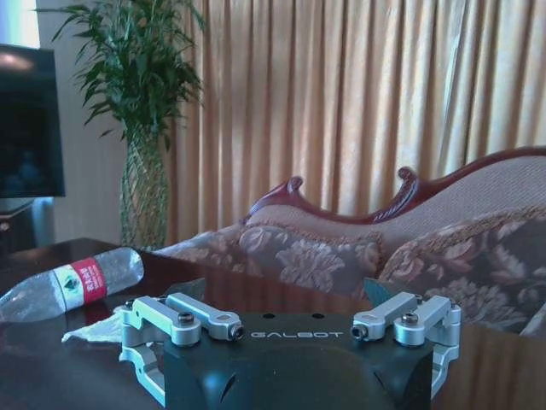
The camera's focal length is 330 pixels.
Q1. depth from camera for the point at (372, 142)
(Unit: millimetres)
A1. 2131

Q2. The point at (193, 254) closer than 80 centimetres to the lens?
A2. No

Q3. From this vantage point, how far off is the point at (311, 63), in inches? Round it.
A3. 88

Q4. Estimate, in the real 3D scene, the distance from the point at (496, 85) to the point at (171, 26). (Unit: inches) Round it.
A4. 77

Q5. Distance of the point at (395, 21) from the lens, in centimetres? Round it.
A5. 197

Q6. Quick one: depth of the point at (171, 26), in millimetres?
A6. 2123

